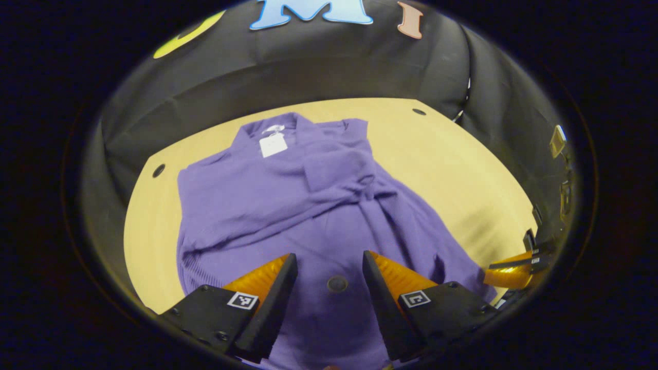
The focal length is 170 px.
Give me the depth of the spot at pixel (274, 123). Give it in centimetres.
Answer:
34.9 centimetres
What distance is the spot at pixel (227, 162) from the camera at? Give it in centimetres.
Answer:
25.3 centimetres
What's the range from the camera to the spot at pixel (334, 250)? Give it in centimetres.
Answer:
17.3 centimetres
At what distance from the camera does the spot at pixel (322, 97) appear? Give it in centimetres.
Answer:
50.4 centimetres
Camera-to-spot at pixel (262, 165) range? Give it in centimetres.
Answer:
23.3 centimetres
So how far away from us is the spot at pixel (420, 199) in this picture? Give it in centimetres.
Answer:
20.8 centimetres
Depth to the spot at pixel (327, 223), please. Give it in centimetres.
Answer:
19.9 centimetres
